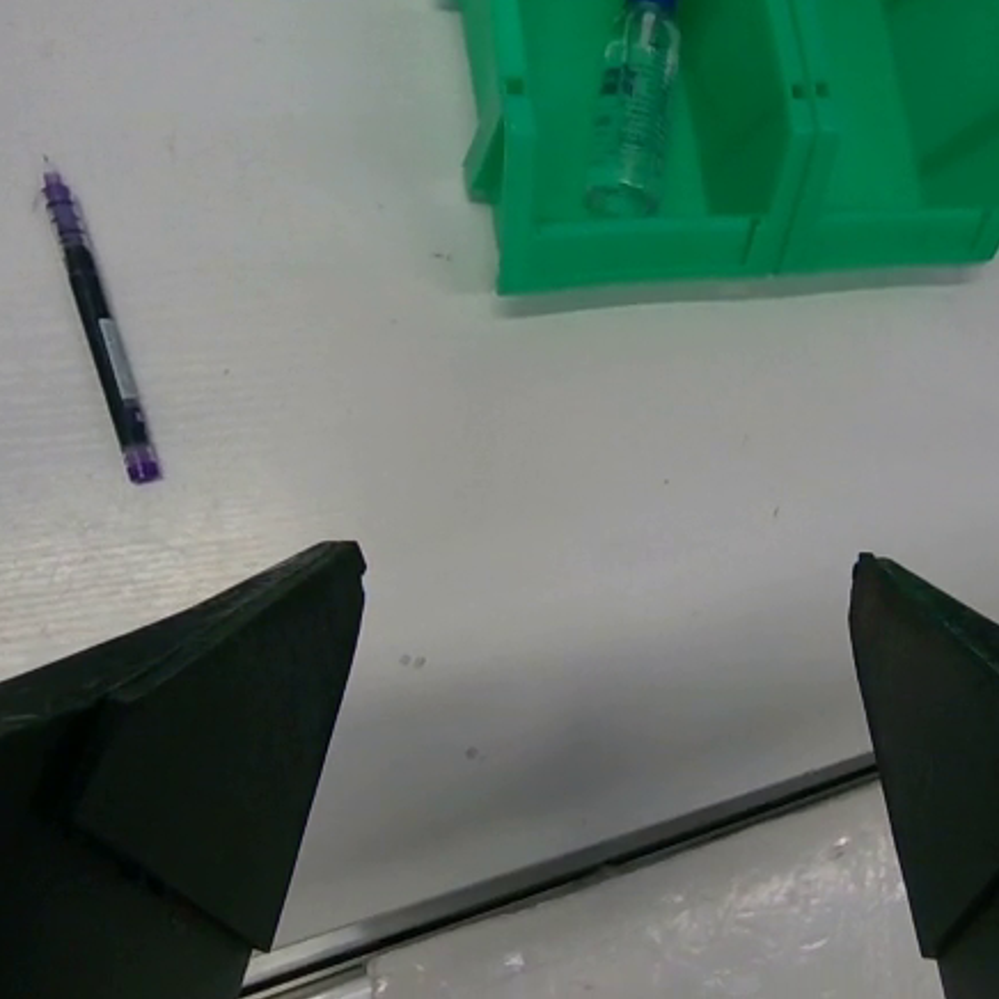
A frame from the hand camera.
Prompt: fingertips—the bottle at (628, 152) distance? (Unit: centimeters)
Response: 26.7 centimeters

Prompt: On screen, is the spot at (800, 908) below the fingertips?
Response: yes

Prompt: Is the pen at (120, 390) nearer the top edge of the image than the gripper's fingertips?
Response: yes

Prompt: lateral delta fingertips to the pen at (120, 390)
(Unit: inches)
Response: 6.8 inches left

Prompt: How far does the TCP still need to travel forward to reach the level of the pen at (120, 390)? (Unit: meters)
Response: 0.133 meters

